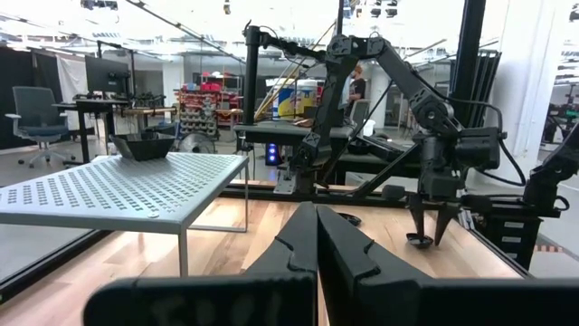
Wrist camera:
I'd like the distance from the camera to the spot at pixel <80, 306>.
36.2cm
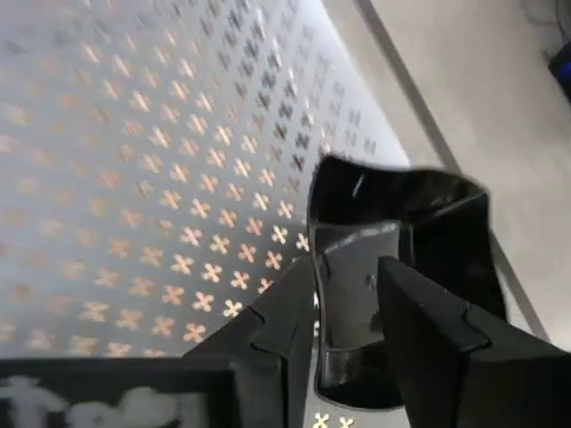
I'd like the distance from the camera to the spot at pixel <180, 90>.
16.3cm
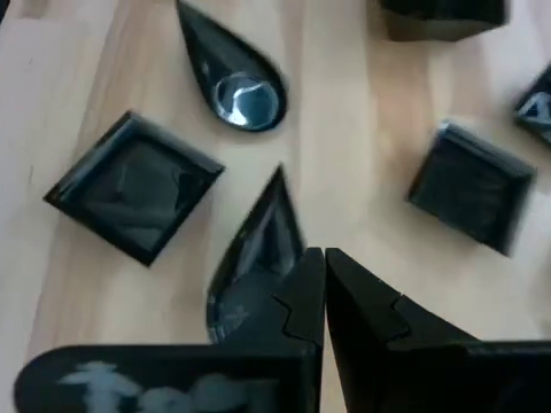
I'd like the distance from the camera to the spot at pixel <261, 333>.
6.0cm
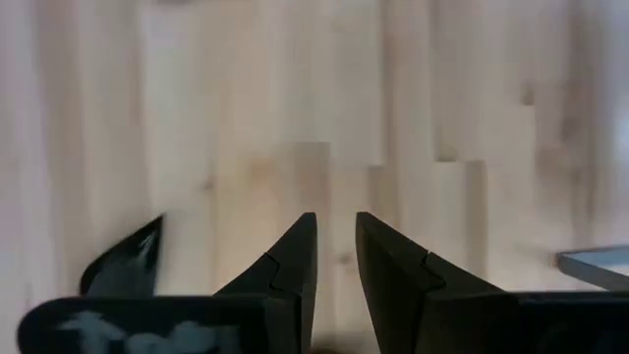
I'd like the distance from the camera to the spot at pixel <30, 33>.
22.1cm
